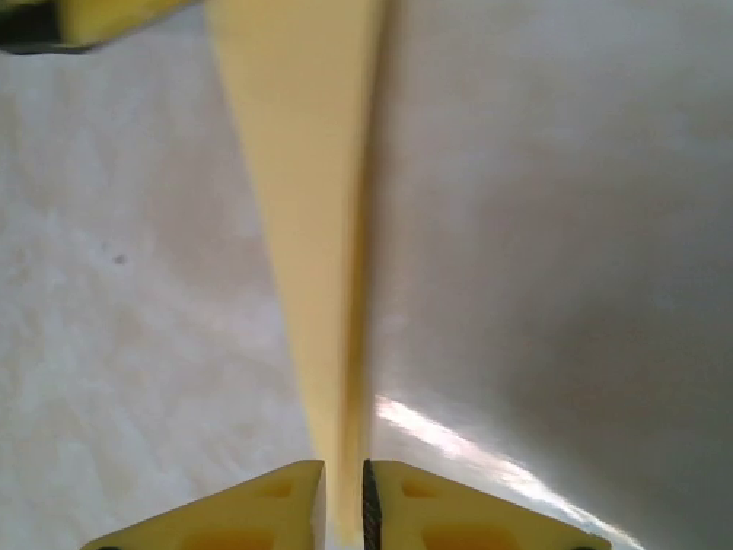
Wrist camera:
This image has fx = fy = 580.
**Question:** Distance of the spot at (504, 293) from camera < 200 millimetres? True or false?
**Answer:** true

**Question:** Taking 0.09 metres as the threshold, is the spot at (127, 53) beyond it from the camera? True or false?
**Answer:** true

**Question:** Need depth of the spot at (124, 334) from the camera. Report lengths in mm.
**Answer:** 184 millimetres

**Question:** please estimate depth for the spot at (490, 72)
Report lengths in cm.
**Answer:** 11.2 centimetres

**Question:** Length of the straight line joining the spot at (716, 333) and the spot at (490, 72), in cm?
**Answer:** 6.1 centimetres

